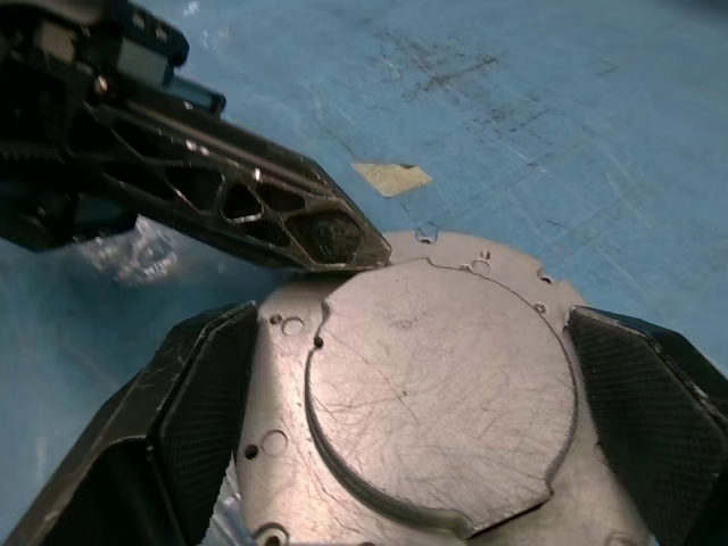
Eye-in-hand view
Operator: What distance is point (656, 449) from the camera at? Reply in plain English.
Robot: Point (656, 449) is at a depth of 7.0 cm.
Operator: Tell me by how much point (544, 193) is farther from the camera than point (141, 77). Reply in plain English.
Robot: Relative to point (141, 77), point (544, 193) is further back by 9.3 cm.
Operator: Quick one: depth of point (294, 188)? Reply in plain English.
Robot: Point (294, 188) sits 9.9 cm from the camera.
